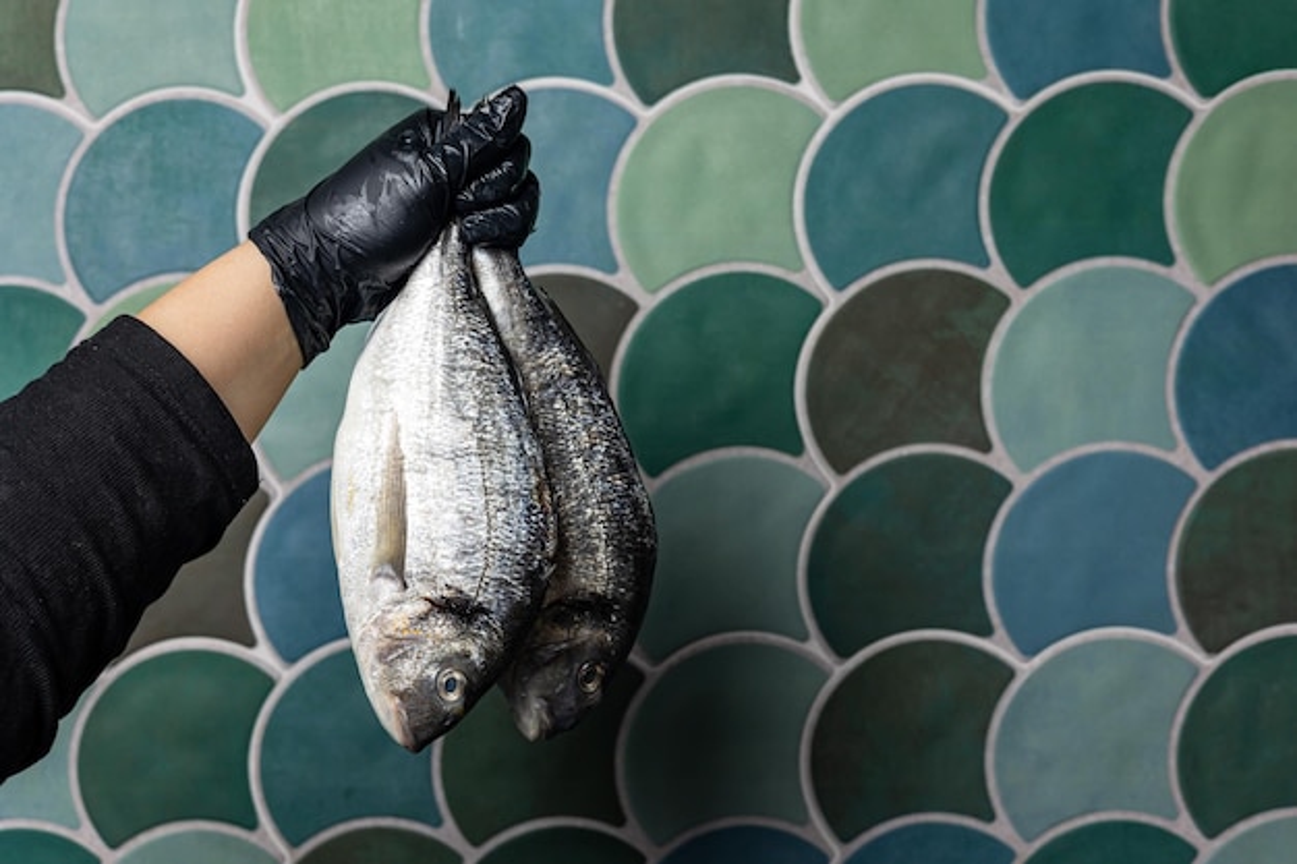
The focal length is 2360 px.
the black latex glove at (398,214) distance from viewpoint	112.2 centimetres
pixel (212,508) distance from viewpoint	107.5 centimetres
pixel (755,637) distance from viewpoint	148.4 centimetres
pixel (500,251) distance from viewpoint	112.7 centimetres
